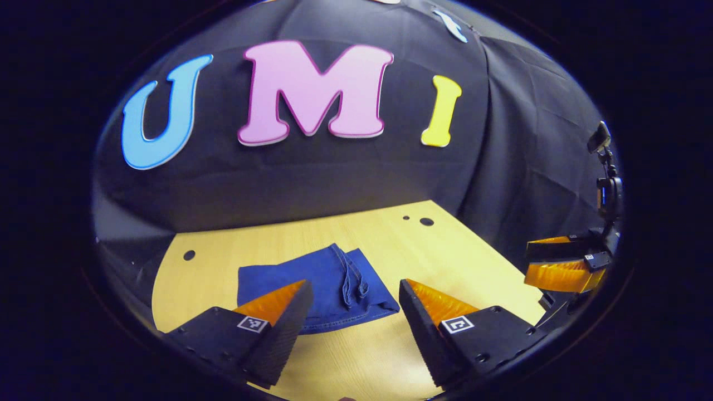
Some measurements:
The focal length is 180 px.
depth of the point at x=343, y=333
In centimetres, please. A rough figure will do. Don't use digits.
twenty-eight centimetres
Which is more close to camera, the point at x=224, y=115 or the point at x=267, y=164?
the point at x=224, y=115
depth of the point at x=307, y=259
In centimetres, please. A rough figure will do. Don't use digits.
forty-four centimetres
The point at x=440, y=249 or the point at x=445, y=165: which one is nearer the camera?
the point at x=440, y=249
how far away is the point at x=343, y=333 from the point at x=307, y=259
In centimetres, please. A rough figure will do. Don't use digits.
twenty-four centimetres
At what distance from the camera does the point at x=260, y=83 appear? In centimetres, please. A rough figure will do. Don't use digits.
twenty-two centimetres
